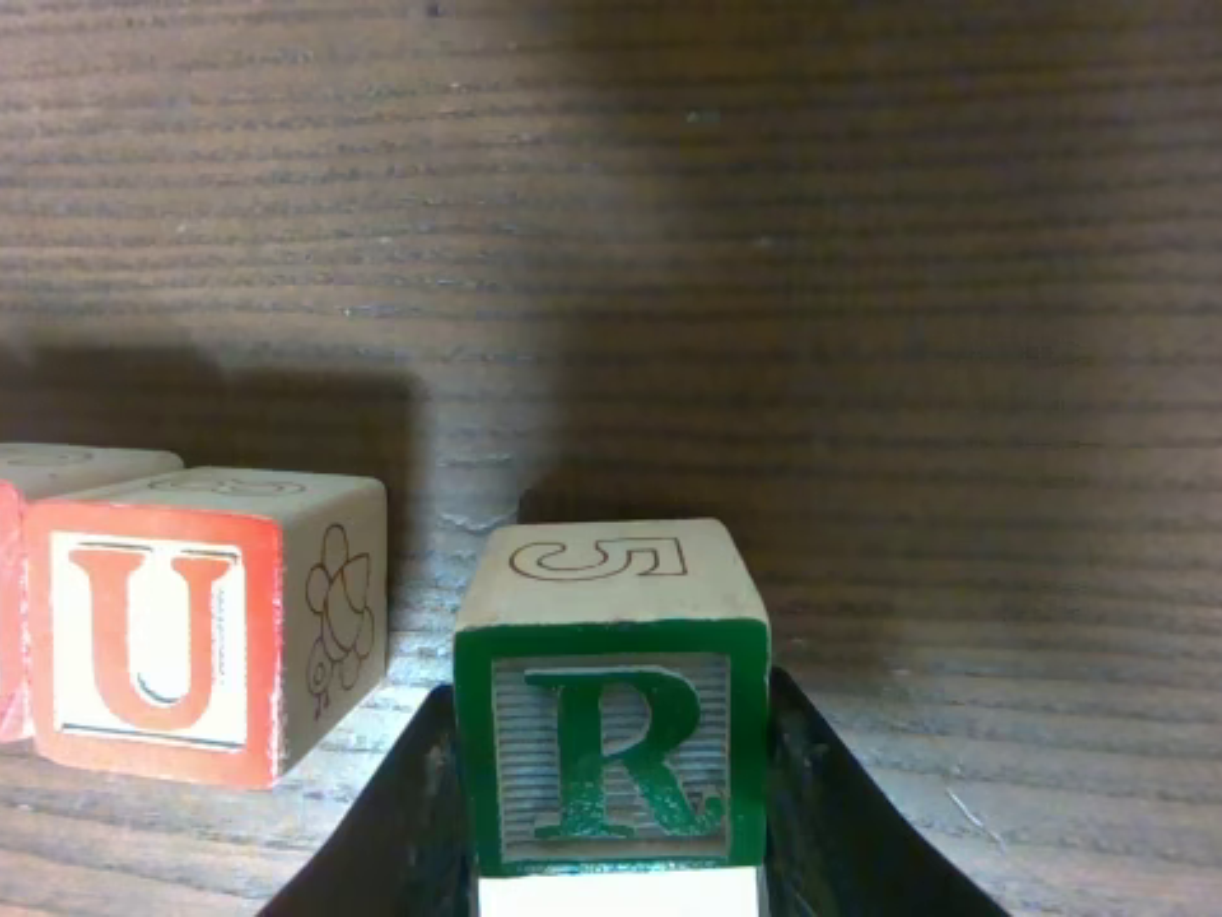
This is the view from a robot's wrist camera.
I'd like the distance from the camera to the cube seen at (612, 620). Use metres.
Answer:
0.078
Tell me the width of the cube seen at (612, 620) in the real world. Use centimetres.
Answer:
2.9
